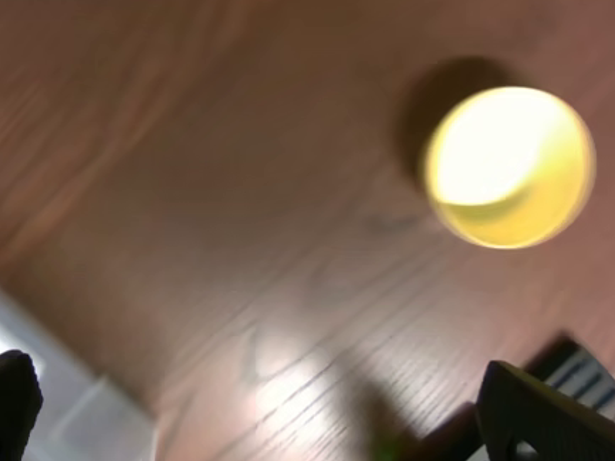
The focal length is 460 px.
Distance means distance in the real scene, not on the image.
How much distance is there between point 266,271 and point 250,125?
0.122m

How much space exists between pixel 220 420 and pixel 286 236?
0.175 meters

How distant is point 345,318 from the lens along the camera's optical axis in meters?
0.406

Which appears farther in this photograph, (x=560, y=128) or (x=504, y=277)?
(x=504, y=277)

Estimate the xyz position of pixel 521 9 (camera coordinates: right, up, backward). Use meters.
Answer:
(0.171, 0.178, -0.390)

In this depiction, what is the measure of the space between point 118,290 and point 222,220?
106 millimetres

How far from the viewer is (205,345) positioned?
39.1cm

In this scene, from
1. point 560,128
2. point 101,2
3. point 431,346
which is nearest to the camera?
point 101,2

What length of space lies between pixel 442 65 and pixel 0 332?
1.400 feet

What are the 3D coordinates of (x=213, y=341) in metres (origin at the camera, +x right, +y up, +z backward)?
(-0.081, -0.096, -0.392)

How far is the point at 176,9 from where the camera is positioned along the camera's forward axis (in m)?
0.350

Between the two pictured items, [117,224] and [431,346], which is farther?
[431,346]

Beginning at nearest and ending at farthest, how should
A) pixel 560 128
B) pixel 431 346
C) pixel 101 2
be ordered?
pixel 101 2 < pixel 560 128 < pixel 431 346

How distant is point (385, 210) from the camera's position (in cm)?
39.7

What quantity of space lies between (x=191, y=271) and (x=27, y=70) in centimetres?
20.8

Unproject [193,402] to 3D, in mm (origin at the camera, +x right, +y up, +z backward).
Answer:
(-100, -151, -397)

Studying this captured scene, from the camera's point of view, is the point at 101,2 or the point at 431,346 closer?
the point at 101,2

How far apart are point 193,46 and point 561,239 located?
350 millimetres

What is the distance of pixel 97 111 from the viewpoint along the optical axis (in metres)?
0.351

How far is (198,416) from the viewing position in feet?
1.310

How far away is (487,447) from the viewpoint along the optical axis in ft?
0.317

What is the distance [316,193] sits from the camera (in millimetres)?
387

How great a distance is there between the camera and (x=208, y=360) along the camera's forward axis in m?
0.393
